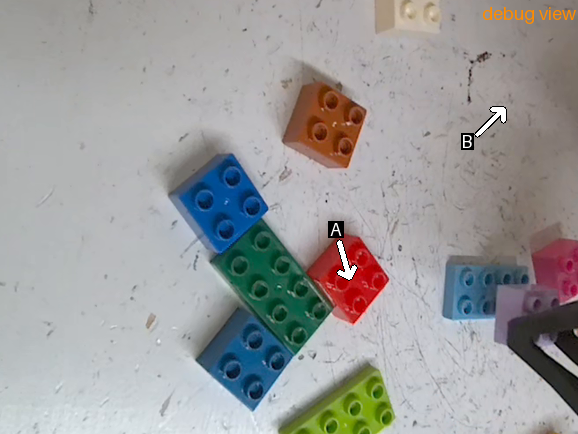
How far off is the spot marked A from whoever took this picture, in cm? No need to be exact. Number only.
31

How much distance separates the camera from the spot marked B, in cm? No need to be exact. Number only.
37

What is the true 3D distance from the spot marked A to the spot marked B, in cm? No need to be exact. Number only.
16

